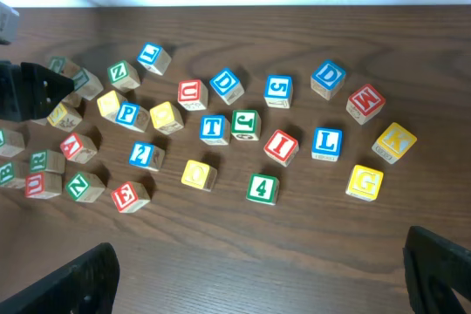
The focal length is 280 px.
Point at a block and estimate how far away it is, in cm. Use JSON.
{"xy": [397, 139], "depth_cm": 30.2}
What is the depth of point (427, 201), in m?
0.310
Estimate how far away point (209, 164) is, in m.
0.373
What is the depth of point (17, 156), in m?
0.444
